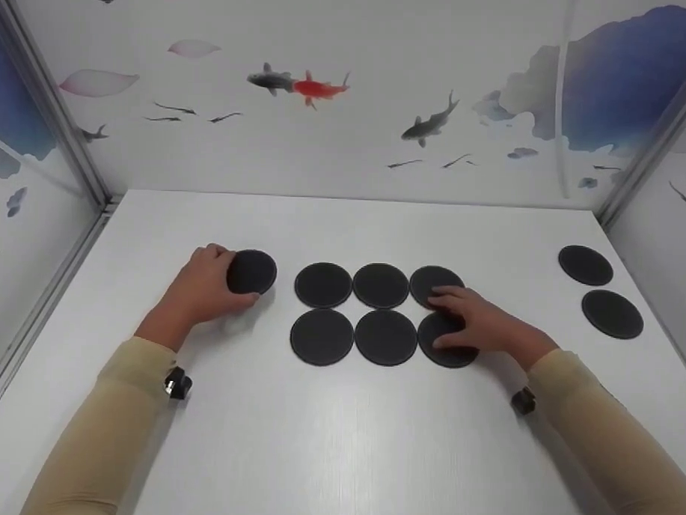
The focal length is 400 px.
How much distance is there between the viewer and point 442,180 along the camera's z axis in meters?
0.910

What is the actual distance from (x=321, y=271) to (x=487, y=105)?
47.0cm

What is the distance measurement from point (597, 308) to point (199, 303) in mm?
719

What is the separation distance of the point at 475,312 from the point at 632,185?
0.558 metres

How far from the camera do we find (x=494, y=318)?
2.016 feet

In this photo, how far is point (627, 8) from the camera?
643 mm

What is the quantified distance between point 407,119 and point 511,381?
533 mm

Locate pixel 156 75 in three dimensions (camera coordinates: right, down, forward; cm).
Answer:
(-34.4, -33.6, 74.8)

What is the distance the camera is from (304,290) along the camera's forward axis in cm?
75.6

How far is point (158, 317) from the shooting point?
56.7cm

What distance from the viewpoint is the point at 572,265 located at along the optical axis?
0.818 m

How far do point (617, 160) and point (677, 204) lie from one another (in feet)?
0.516

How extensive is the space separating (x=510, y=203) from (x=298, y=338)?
612 mm

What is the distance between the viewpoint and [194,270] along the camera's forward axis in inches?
24.96

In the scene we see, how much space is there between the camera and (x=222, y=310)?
0.621 meters

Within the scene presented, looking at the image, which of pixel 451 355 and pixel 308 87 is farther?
pixel 308 87

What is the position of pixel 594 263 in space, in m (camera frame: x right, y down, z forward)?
(0.535, 0.013, 0.822)

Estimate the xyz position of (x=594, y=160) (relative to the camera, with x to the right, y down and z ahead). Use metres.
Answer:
(0.566, -0.216, 0.866)

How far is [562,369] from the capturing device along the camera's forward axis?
53.9cm
